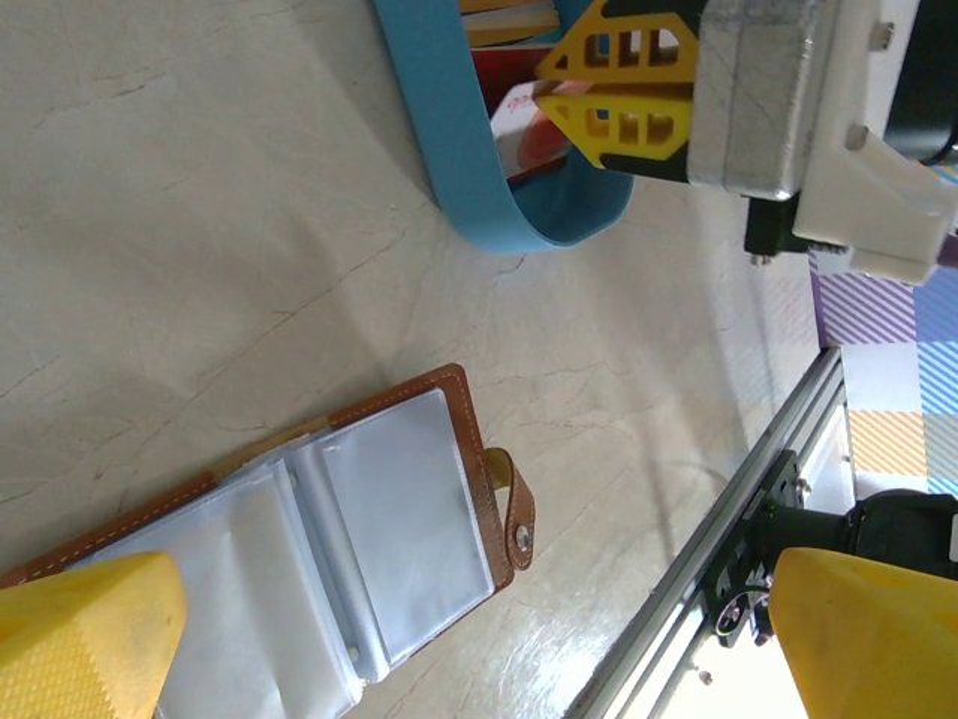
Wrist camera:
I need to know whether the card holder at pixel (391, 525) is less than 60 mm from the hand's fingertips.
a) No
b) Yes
a) No
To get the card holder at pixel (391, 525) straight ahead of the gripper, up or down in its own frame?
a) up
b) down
b) down
